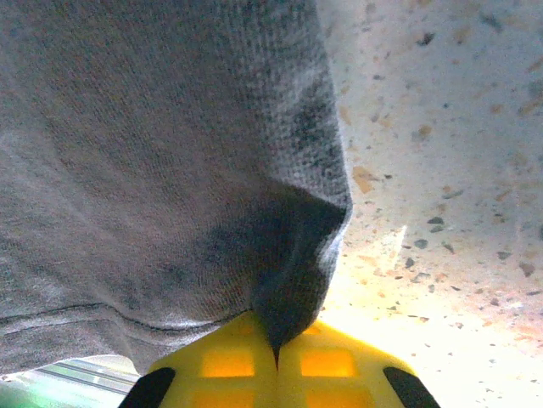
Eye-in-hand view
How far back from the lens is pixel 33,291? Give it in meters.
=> ~0.120 meters
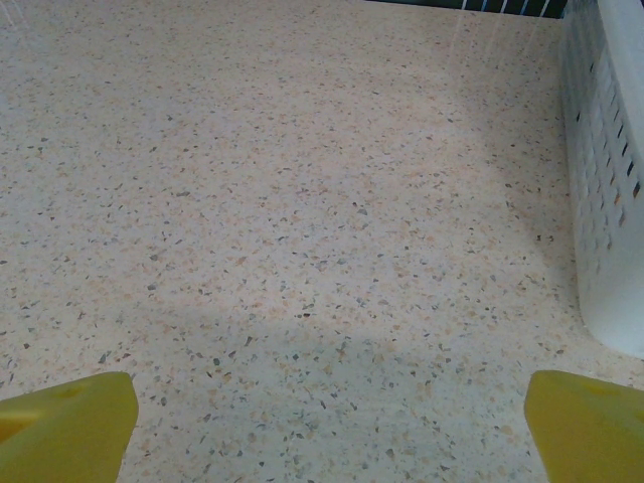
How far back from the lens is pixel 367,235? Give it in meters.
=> ~0.207 meters
